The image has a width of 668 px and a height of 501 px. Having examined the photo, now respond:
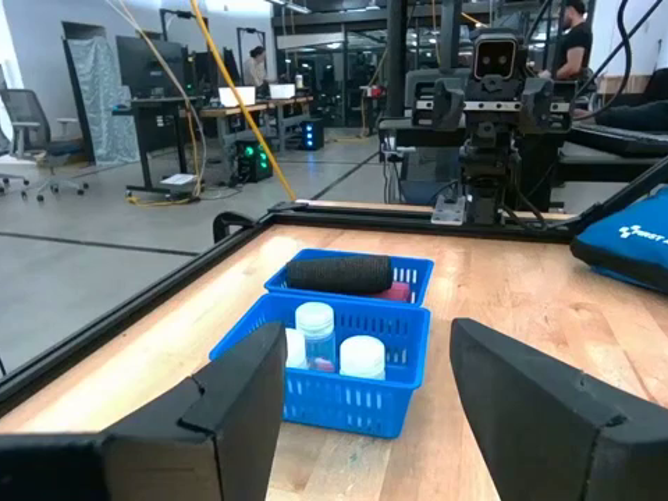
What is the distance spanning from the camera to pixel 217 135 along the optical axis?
188.33 inches

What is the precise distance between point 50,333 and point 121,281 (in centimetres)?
57.6

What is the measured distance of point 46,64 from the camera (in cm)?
482.3

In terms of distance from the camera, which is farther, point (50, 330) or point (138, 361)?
point (50, 330)

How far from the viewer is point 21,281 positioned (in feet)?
8.730

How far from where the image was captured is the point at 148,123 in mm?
4124

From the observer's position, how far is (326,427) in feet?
1.102

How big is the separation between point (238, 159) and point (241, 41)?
4.607 feet

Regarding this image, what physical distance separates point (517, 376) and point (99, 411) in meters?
0.376

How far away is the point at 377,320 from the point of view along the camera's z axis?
395 mm

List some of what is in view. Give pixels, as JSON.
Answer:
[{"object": "tray", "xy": [340, 347]}]

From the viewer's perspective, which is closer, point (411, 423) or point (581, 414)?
point (581, 414)

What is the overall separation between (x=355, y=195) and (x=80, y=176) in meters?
3.436

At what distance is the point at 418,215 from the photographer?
0.793 m

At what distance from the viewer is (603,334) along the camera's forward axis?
0.447 metres

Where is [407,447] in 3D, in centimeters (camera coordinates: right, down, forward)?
(5.2, 13.9, 31.7)

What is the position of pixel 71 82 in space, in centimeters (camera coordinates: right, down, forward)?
(-301.2, -192.6, 510.3)

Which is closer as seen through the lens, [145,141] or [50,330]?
[50,330]
